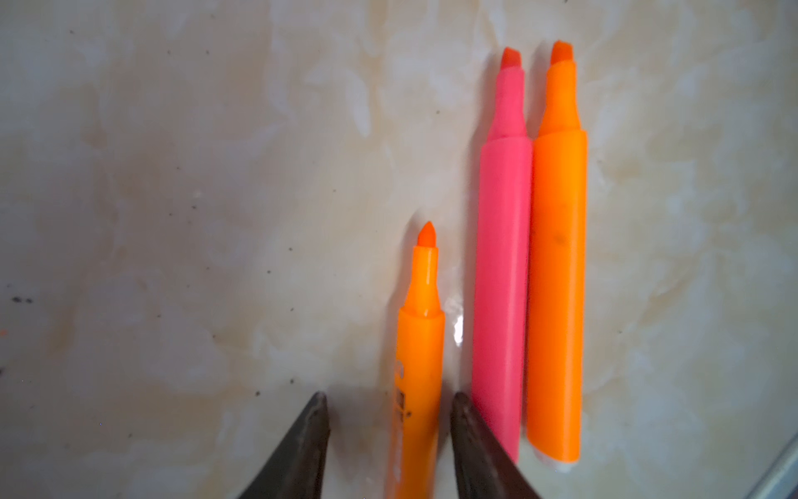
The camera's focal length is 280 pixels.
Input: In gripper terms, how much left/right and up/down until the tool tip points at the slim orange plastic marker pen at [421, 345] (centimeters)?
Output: Correction is 1.1cm to the right and 2.5cm up.
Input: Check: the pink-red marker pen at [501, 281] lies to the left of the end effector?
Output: nope
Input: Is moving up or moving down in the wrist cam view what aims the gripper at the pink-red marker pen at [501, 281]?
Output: That's a move up.
